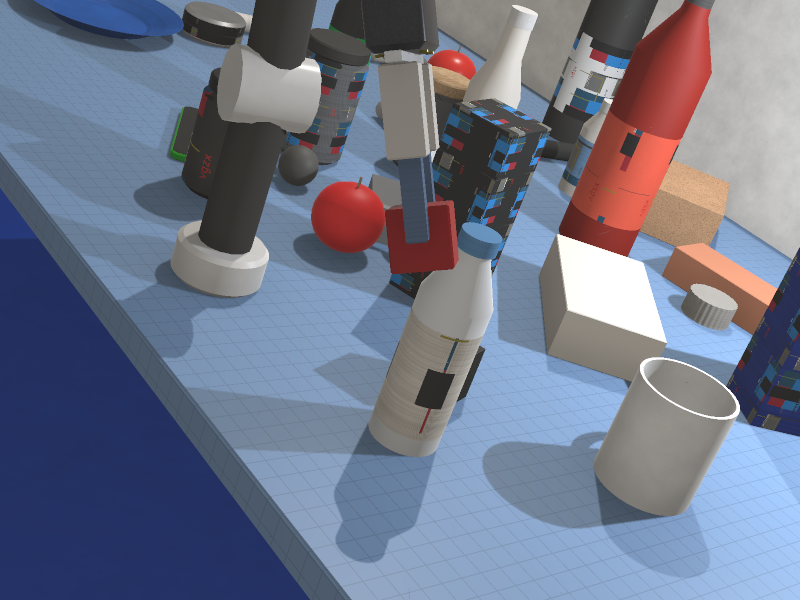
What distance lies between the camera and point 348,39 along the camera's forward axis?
1312 mm

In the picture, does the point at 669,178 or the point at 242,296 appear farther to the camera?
the point at 669,178

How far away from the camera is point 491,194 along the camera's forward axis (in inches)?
40.99

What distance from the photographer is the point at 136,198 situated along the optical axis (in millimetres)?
1106

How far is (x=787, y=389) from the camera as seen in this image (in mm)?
1090

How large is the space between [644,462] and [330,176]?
0.56 metres

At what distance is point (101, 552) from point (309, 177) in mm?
1052

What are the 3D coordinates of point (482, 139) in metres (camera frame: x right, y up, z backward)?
(0.072, 0.140, -1.033)

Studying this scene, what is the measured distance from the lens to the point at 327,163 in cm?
133.2

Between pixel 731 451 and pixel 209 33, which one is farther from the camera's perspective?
pixel 209 33

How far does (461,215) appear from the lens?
1.06 meters

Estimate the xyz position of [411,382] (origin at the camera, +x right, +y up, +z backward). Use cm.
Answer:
(0.8, -5.9, -85.0)

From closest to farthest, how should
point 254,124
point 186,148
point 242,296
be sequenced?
point 254,124 → point 242,296 → point 186,148

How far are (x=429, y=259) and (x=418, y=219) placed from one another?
27mm

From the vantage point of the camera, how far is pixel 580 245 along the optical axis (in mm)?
1231

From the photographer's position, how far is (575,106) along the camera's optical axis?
66.86 inches

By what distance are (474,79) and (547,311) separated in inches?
11.80
